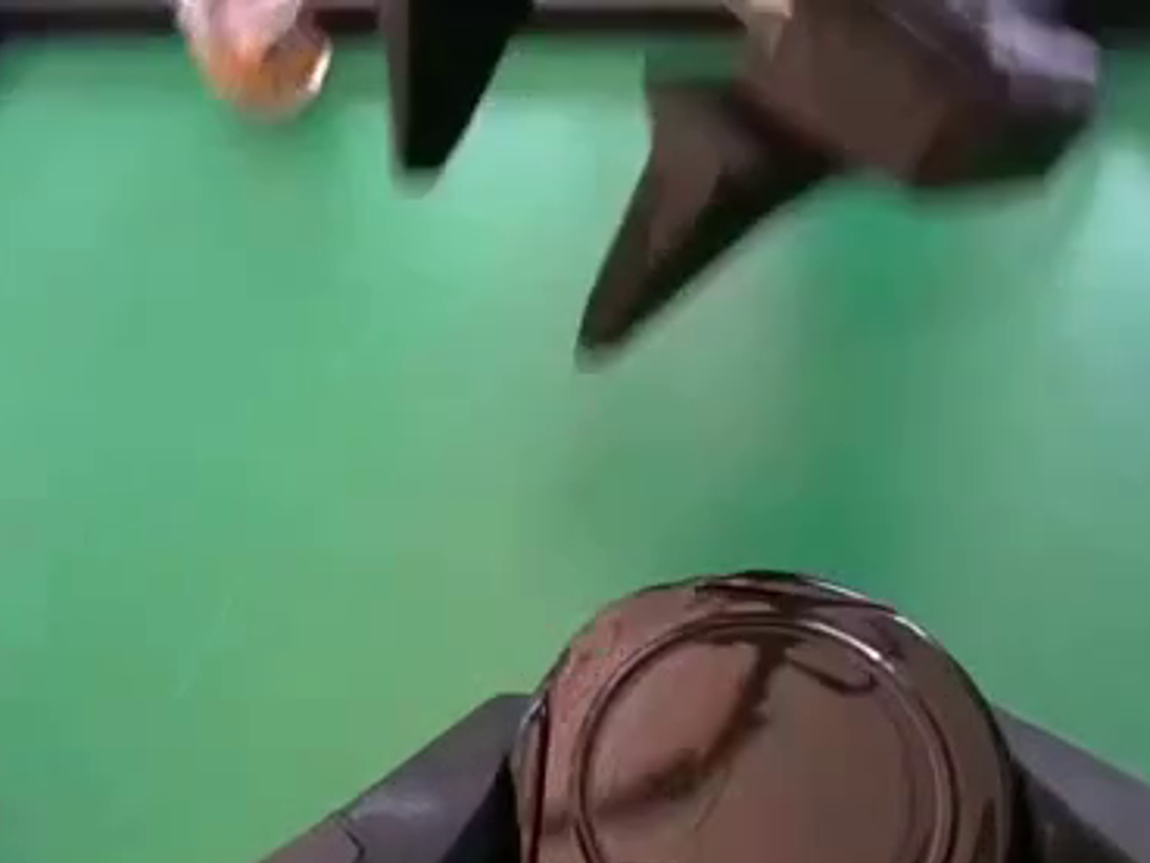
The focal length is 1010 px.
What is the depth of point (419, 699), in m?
0.249
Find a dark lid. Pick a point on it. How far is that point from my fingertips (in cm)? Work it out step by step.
Where the fingertips would meet: at (748, 749), depth ~ 11.0 cm
Dark lid: at (765, 777), depth ~ 8.2 cm
Ahead = object depth - fingertip depth = 8.2 - 11.0 = -2.8 cm
Right of the fingertips ~ -0.1 cm
Down from the fingertips ~ -0.2 cm
Straight-line distance = sqrt(ahead**2 + right**2 + down**2) = sqrt((-2.8)**2 + (-0.1)**2 + (-0.2)**2) = 2.8 cm
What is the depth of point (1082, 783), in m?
0.082
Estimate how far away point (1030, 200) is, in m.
0.306
